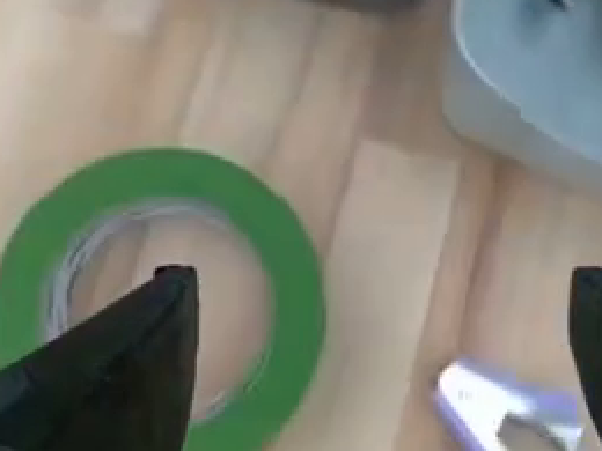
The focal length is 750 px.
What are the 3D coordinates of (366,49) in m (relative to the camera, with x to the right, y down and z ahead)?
(0.027, -0.072, 0.302)

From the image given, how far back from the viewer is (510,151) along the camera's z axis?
0.927 feet

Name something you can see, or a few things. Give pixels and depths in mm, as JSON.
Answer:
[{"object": "loose green tape roll", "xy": [297, 308], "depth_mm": 263}, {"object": "small staple remover", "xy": [478, 401], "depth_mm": 271}]

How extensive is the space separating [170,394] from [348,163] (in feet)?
0.695

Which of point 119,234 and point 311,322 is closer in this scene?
point 311,322

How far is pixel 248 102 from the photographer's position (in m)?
0.299

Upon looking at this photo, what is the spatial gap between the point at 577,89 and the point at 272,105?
0.124m

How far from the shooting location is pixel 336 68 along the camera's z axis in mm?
301

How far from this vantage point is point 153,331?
0.085 metres

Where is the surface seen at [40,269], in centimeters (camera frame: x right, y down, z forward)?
(-9.1, 1.5, 26.6)

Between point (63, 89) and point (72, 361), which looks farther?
point (63, 89)

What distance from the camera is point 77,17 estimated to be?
30.3 cm

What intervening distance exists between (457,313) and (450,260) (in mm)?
20

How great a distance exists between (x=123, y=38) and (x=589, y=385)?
0.821 ft

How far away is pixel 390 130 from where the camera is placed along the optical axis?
0.297 metres

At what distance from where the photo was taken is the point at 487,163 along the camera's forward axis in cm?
29.6

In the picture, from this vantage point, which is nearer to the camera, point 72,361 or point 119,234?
point 72,361

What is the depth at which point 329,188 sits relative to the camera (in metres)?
0.294
